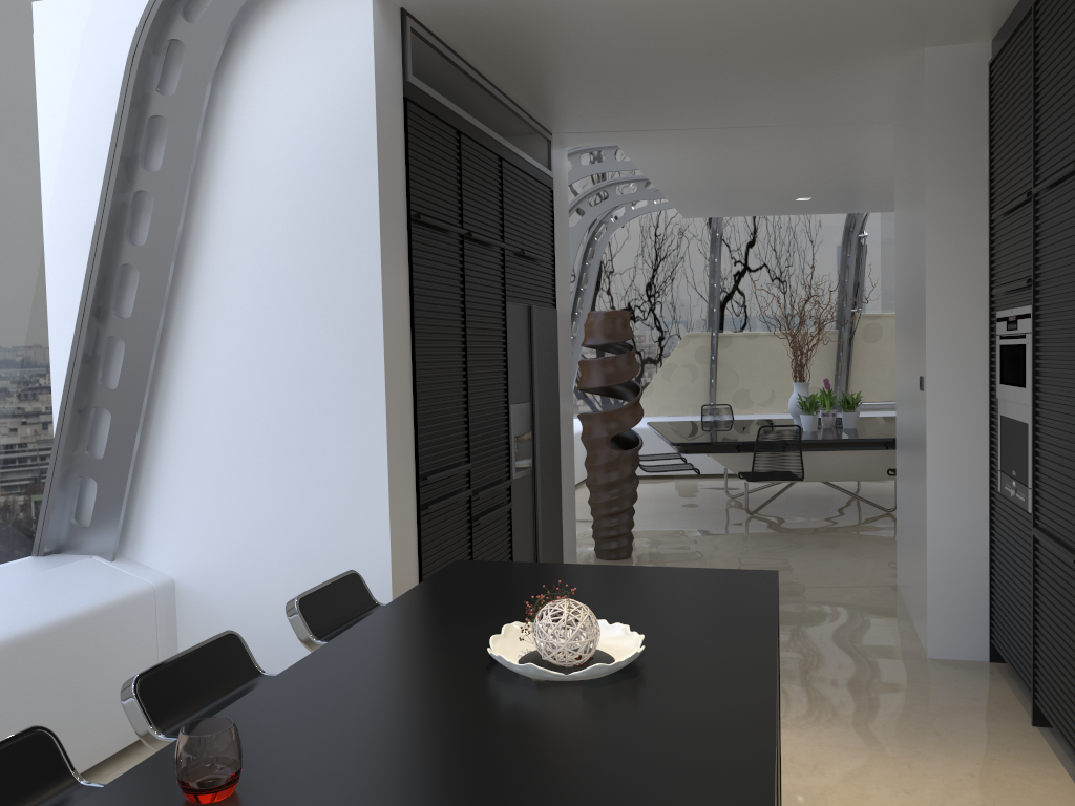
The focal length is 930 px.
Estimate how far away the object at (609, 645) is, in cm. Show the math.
Endpoints: (487, 651), (645, 647)
Real size ≈ 33.4 cm
Size in pixels = √((645 - 487)² + (651 - 647)²) = 158 px
Depth = focal length × real size / size in pixels = 930 × 33.4 / 158 = 196.6 cm
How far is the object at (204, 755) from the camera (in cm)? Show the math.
Endpoints: (207, 717), (207, 803)
Real size ≈ 13.1 cm
Size in pixels = 803 - 717 = 86 px
Depth = focal length × real size / size in pixels = 930 × 13.1 / 86 = 141.7 cm
